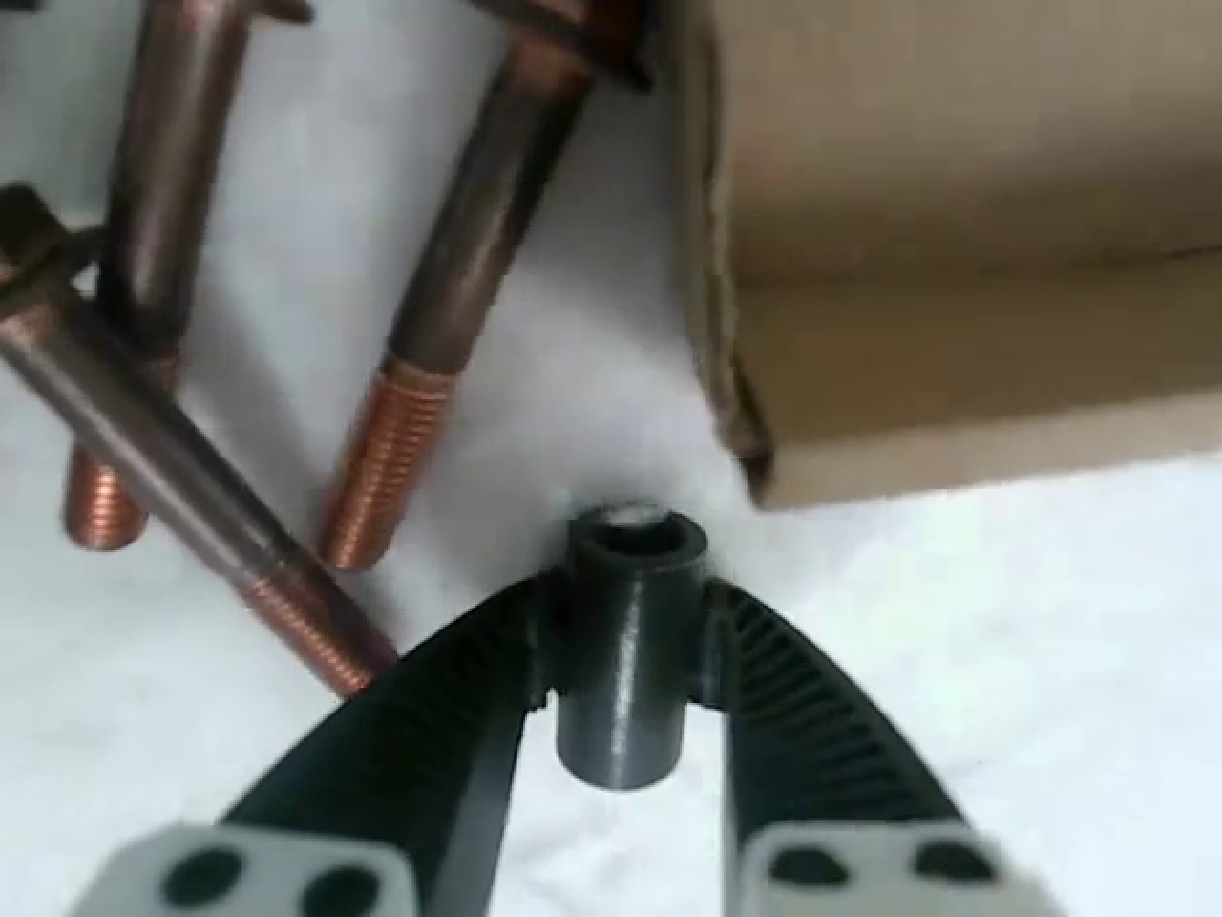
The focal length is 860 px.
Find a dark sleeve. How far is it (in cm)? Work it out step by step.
Pixel: (625, 698)
Edges: (632, 509), (632, 789)
Apparent size = 789 - 509 = 280 px
Real size ≈ 3.9 cm
Depth = focal length × real size / apparent size = 860 × 3.9 / 280 = 12.0 cm
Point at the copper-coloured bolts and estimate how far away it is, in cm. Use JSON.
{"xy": [461, 287], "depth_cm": 9.9}
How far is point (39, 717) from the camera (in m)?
0.127
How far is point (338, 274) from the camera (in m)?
0.104
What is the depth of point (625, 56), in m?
0.089
